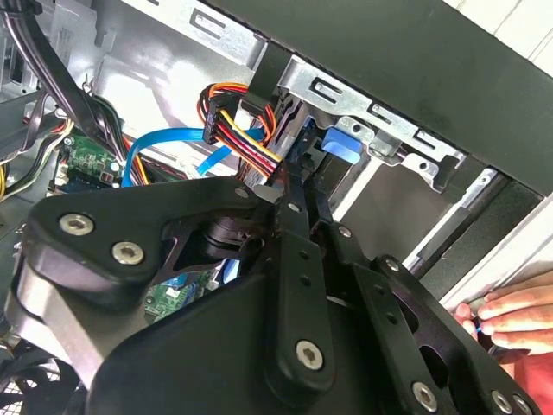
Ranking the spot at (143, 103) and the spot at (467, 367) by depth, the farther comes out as the spot at (143, 103).
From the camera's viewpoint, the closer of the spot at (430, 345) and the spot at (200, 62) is the spot at (430, 345).
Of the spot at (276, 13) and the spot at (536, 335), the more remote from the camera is the spot at (536, 335).
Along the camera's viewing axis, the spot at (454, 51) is 116 mm out.
